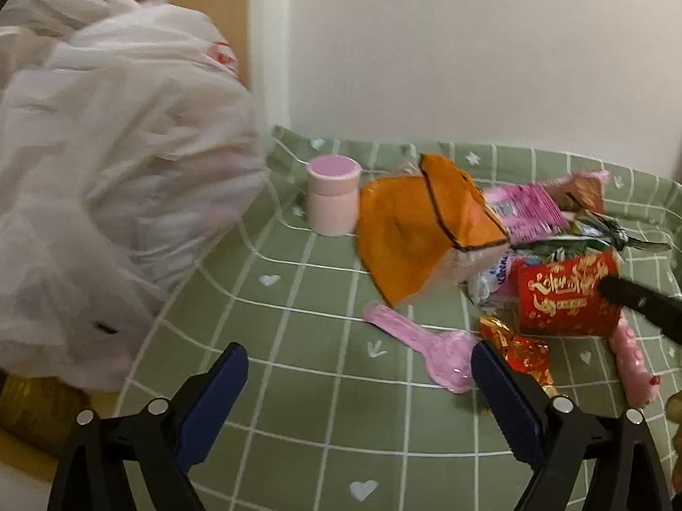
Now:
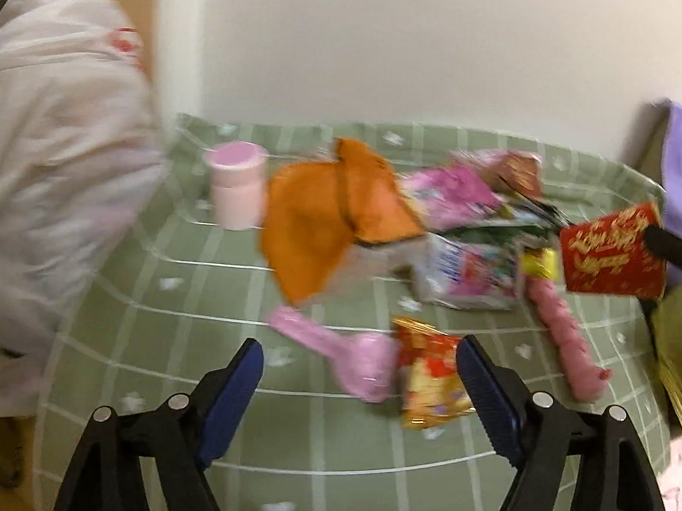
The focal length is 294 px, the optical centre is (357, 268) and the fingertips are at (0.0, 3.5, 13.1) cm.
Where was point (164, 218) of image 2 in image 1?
[266, 220]
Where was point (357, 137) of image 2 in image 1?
[442, 154]
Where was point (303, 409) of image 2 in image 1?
[392, 395]
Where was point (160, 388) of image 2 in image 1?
[261, 373]
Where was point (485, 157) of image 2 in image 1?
[555, 176]
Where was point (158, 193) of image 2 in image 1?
[261, 196]
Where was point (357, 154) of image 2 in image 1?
[446, 169]
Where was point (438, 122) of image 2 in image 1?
[514, 144]
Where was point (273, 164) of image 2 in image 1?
[364, 177]
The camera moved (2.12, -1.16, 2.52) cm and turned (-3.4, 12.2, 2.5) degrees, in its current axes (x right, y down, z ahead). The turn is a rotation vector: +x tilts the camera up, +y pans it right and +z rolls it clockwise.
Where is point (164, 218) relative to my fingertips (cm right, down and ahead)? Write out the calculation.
Match in image 1: (266, 220)
Lens distortion: too large to triangulate
Estimated depth ≈ 20.9 cm
Right of the camera ≈ -16.6 cm
Down from the camera ≈ -4.4 cm
Offset = (right, down, depth) − fingertips = (-16.6, -4.4, 20.9) − (0.0, 3.5, 13.1) = (-16.6, -7.9, 7.8) cm
Between the fingers? no
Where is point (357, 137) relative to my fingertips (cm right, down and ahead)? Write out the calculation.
Match in image 1: (442, 154)
Lens distortion: too large to triangulate
Estimated depth ≈ 28.5 cm
Right of the camera ≈ 0.0 cm
Down from the camera ≈ -13.8 cm
Offset = (right, down, depth) − fingertips = (0.0, -13.8, 28.5) − (0.0, 3.5, 13.1) = (0.0, -17.3, 15.4) cm
Between the fingers? no
